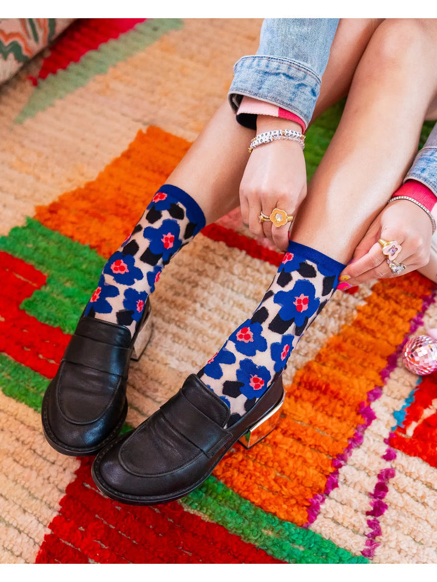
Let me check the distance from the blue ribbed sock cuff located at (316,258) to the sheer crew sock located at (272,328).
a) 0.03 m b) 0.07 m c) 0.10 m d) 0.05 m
c
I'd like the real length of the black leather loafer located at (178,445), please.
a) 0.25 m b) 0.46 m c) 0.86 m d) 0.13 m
a
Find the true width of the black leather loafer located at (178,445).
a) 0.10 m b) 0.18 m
a
